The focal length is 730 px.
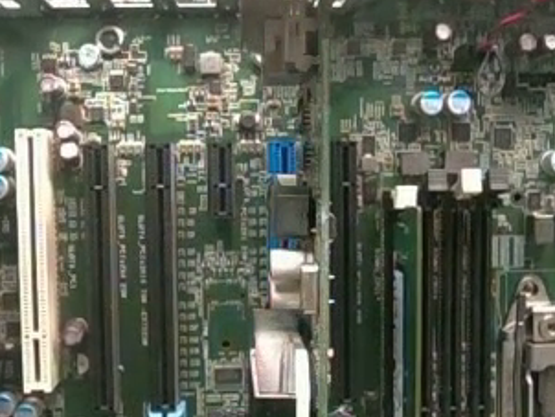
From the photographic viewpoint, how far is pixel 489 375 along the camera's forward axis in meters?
0.256

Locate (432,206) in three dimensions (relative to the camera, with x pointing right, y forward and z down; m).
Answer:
(0.051, 0.242, -0.001)

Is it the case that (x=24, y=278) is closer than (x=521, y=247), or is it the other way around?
(x=24, y=278)

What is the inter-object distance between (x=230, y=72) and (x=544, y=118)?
0.110 metres

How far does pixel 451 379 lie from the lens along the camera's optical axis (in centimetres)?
25.4

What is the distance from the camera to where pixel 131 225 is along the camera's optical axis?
0.802 feet

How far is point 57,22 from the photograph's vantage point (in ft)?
0.787

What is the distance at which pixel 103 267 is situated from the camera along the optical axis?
0.799 feet

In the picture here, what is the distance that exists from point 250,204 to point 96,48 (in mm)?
74

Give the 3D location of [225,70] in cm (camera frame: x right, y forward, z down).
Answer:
(-1.8, 24.5, -4.7)

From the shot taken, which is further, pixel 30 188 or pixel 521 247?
pixel 521 247

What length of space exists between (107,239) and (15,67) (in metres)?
0.066

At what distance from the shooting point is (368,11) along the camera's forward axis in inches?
9.76

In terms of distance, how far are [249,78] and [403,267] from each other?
8.2 cm

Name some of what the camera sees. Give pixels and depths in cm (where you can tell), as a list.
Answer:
- gpu (278, 401)
- green motherboard (140, 127): 24.4 cm

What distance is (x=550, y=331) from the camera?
255 mm

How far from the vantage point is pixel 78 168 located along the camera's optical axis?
0.241m
